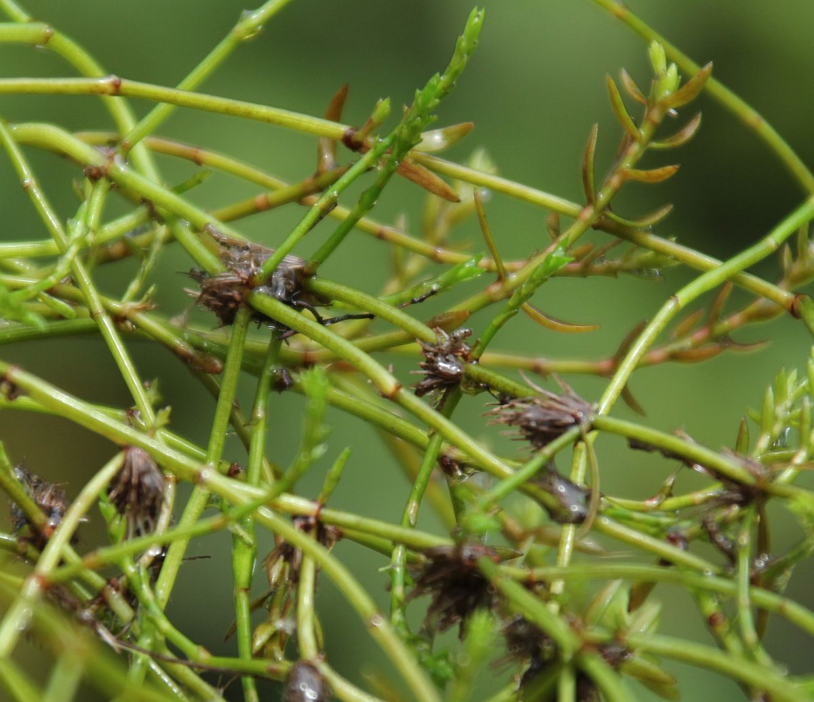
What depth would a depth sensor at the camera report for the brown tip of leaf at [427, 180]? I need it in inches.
4.8
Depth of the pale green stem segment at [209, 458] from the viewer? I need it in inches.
4.3
